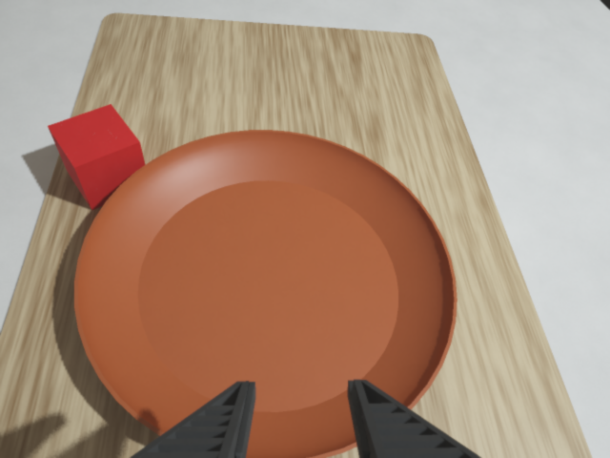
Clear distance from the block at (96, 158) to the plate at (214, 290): 0.005 meters
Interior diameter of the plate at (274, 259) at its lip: 0.204 meters
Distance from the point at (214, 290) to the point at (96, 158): 0.102 meters
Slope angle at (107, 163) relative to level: 90°
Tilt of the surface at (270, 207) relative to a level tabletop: 0°
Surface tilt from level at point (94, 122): 0°
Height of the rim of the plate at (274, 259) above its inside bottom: 0.021 meters
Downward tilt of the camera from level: 54°
